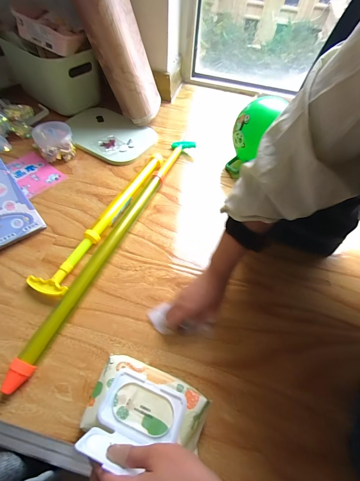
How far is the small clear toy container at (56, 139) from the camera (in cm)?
58.2
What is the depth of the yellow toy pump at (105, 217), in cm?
49.5
